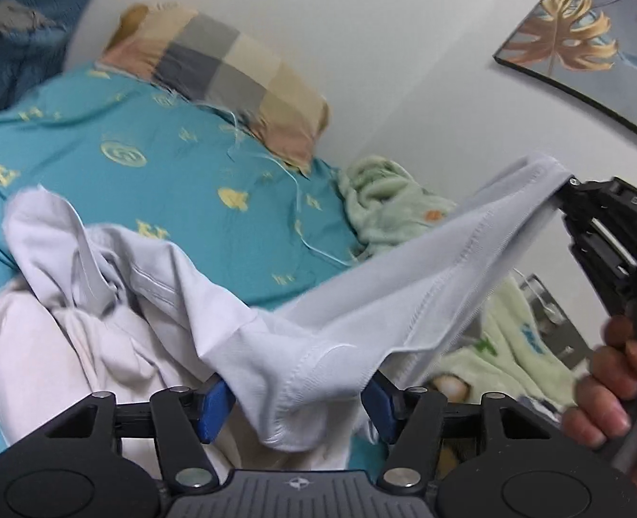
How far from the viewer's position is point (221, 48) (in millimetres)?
930

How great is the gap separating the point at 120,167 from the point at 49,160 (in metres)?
0.112

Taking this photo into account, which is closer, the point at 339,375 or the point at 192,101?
the point at 339,375

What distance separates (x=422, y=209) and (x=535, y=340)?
0.346 meters

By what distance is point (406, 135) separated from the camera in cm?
136.4

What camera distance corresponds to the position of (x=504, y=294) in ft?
1.709

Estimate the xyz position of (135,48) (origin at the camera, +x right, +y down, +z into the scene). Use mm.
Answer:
(-505, -615, 786)

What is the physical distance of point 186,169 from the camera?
562mm

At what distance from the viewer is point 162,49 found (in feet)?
2.677

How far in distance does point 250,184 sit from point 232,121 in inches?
14.08

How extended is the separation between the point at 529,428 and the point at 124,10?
1447 millimetres

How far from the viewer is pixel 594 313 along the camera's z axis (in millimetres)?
635

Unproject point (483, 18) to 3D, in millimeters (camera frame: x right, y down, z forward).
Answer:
(744, -1084, 1189)

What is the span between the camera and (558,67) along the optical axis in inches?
33.34

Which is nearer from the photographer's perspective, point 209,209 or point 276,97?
point 209,209

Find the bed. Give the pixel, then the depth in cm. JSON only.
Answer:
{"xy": [153, 186], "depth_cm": 46.3}

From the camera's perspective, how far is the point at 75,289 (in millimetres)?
172

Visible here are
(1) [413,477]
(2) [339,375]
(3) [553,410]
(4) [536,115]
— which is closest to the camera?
(1) [413,477]
